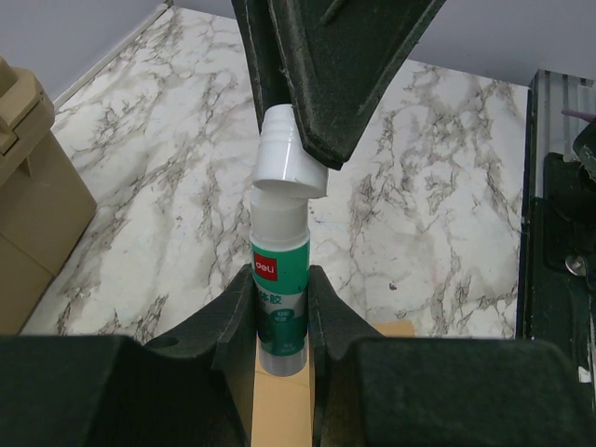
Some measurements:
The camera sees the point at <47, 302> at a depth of 40.3 cm.
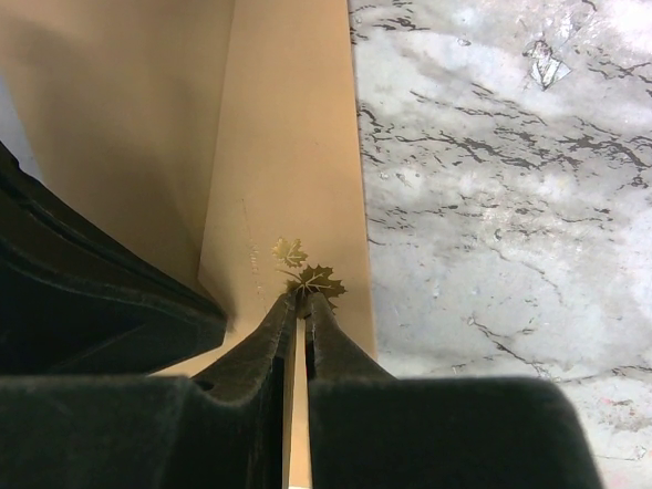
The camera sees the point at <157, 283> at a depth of 13.0 cm.
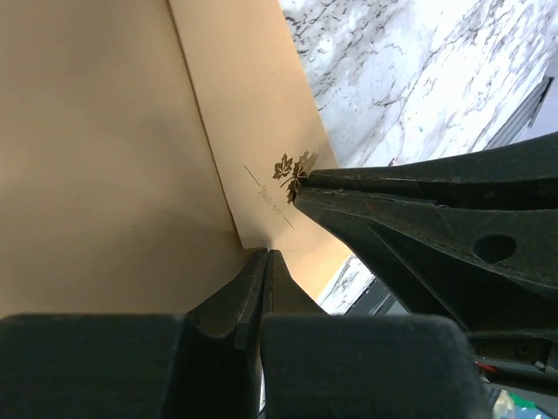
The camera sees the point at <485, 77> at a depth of 28.8 cm.
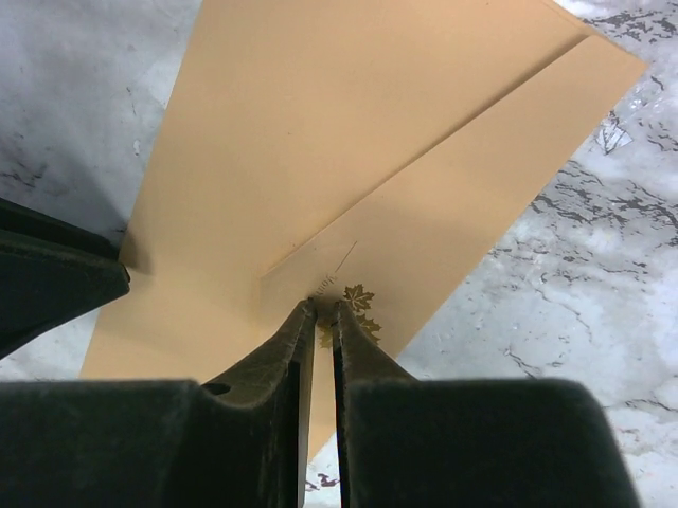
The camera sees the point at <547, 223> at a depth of 12.8 cm.
